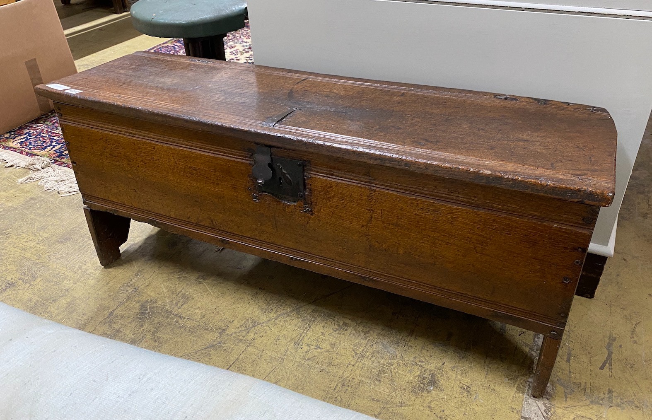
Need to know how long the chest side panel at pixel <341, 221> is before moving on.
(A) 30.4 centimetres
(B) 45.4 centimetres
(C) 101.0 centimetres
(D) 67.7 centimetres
(C)

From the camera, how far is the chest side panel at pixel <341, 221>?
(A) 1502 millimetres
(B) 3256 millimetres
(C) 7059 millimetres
(A)

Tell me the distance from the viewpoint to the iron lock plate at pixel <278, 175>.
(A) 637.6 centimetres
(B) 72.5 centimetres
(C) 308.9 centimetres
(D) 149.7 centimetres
(D)

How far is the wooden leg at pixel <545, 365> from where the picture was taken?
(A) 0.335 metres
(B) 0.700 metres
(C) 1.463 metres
(C)

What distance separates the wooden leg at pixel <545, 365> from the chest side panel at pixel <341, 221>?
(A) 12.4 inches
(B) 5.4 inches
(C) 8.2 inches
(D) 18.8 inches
(D)

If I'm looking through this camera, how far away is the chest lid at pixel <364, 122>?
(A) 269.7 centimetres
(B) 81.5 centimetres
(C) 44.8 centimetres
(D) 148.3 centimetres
(D)

